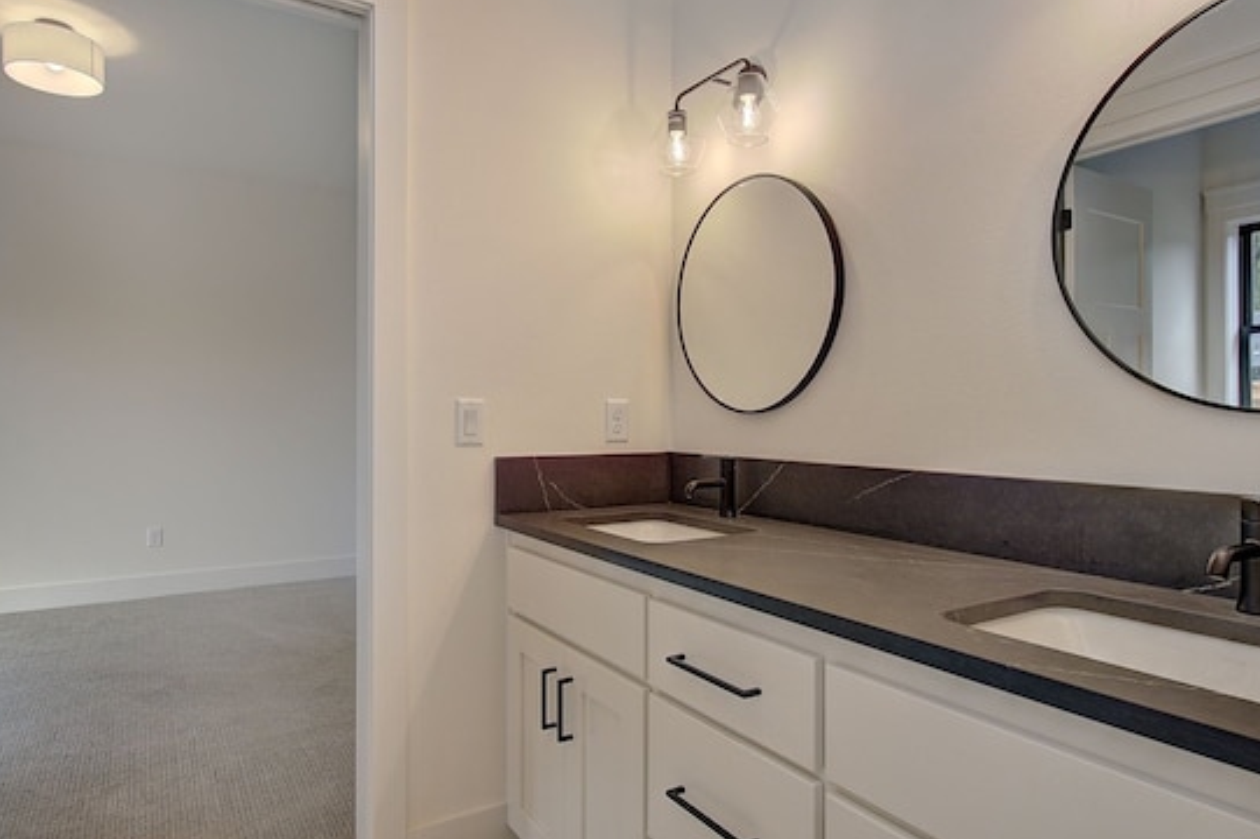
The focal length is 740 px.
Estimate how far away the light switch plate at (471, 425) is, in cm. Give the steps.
Edge pixels: (470, 398), (469, 446)
True size ≈ 12.2 cm
Size in the image = √((470 - 469)² + (446 - 398)²) = 48 px
Distance from the camera = focal length · true size / size in the image = 740 · 12.2 / 48 = 188.1 cm
